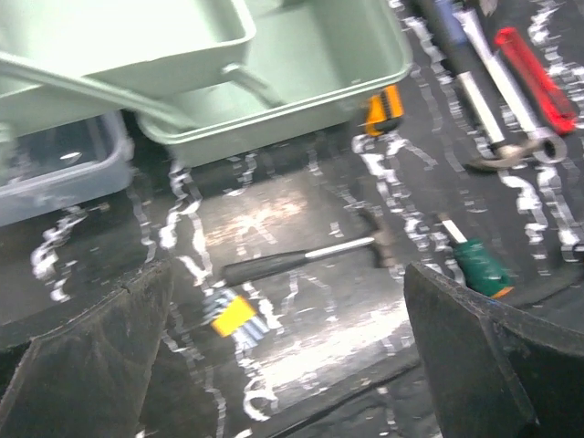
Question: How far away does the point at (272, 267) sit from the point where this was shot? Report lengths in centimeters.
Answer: 37.0 cm

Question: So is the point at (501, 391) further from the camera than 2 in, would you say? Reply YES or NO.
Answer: YES

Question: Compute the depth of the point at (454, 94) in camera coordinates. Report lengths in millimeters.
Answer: 449 mm

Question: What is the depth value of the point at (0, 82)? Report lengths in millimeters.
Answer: 210 mm

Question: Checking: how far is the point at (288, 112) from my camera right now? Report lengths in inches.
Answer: 11.5 in

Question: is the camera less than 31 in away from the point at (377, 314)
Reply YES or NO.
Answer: YES

